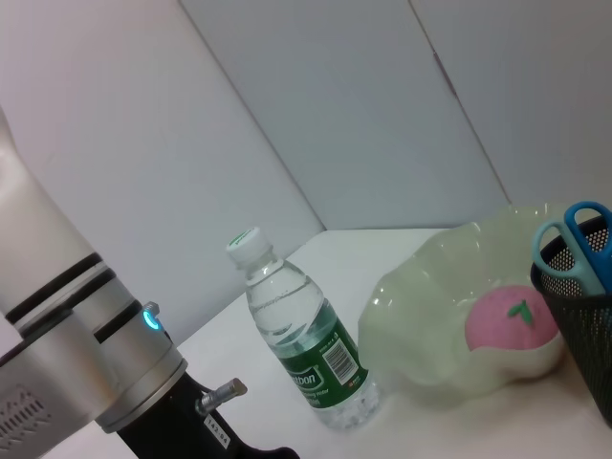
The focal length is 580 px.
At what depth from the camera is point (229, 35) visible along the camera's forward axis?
821 mm

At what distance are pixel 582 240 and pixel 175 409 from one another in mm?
249

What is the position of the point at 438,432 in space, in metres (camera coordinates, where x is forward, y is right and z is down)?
(0.417, 0.090, 0.144)

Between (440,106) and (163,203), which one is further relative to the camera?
(163,203)

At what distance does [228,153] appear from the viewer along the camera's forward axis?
2.983ft

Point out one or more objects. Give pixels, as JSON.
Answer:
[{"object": "water bottle", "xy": [304, 335]}]

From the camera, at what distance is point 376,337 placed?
19.15 inches

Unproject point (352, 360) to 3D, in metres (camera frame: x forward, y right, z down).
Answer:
(0.462, 0.032, 0.103)

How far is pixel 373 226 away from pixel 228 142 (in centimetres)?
26.4

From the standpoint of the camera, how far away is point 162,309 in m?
0.89

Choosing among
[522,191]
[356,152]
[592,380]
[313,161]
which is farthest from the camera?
[313,161]

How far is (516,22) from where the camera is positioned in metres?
0.48

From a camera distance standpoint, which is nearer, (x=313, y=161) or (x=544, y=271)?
(x=544, y=271)

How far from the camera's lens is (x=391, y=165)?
727mm

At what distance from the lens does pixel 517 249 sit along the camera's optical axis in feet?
1.70

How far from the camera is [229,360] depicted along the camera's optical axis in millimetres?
725

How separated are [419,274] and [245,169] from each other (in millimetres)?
458

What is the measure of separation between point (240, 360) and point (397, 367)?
1.031ft
